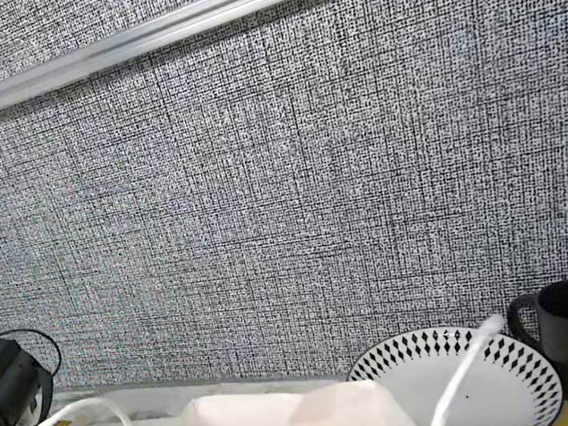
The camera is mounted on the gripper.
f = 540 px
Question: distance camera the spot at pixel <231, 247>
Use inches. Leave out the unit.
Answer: 30.4

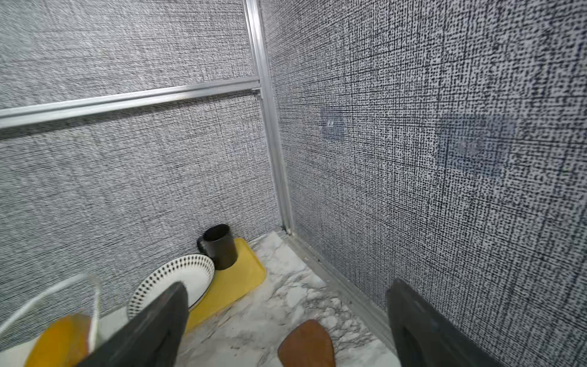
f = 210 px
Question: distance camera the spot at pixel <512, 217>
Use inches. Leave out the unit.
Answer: 9.5

